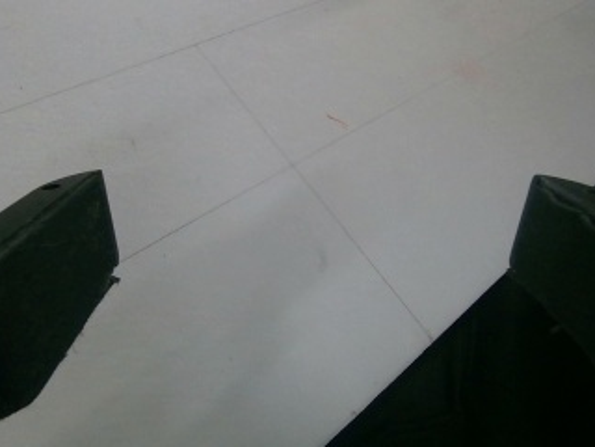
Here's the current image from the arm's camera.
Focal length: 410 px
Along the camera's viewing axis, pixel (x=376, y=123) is 234 millimetres out.
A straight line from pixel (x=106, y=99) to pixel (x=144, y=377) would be 134 millimetres long.
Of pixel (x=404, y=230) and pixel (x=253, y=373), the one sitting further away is pixel (x=404, y=230).
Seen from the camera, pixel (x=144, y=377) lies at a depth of 151 millimetres.
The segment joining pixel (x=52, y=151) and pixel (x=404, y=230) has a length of 172 millimetres.
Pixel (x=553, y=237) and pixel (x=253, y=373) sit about 119 millimetres from each other.
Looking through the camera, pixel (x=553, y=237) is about 85 millimetres away.
